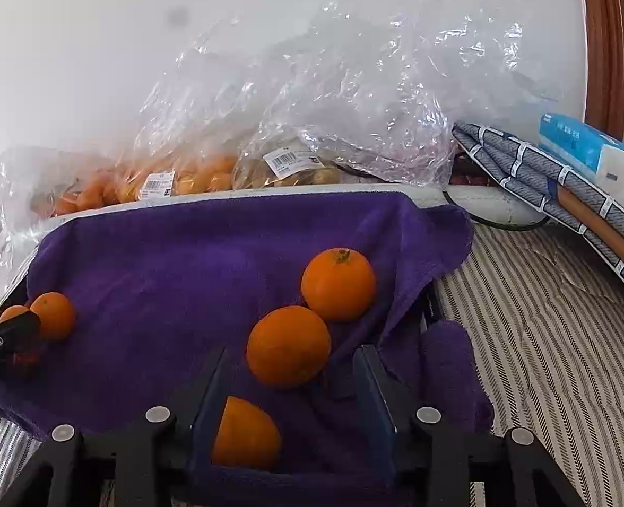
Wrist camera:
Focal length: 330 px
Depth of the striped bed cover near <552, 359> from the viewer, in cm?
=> 14.9
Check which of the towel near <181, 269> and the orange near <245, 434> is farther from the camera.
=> towel
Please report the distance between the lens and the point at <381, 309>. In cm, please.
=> 18.0
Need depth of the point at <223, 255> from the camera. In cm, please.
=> 24.7
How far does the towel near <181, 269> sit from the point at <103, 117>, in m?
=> 0.325
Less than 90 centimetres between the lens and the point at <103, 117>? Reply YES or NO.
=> YES
